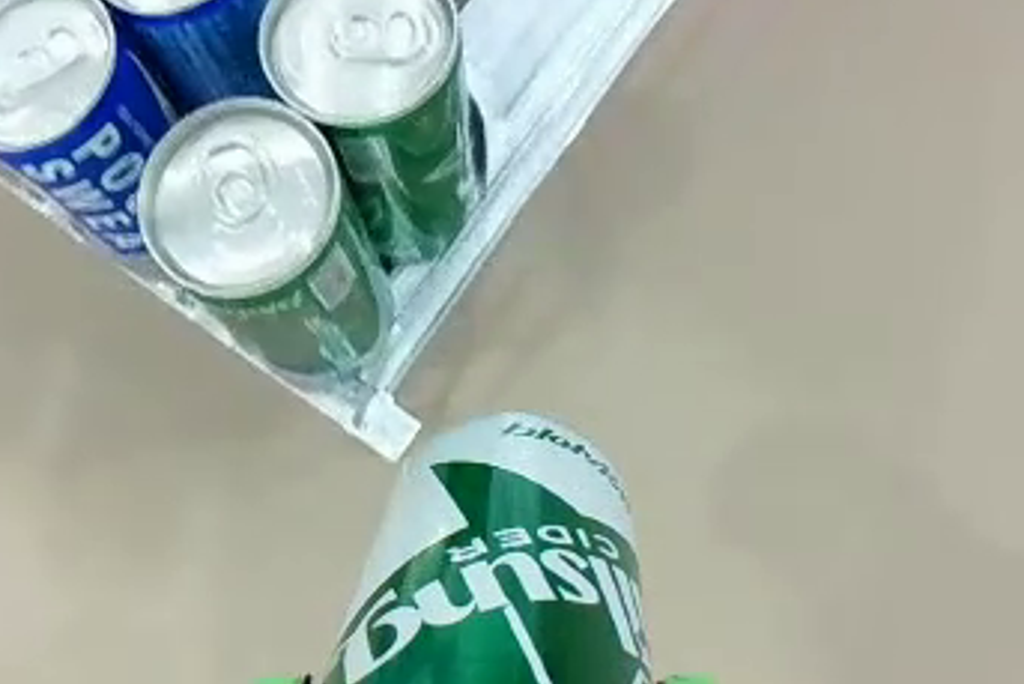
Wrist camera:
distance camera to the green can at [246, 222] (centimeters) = 25.9
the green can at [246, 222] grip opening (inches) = 1.8
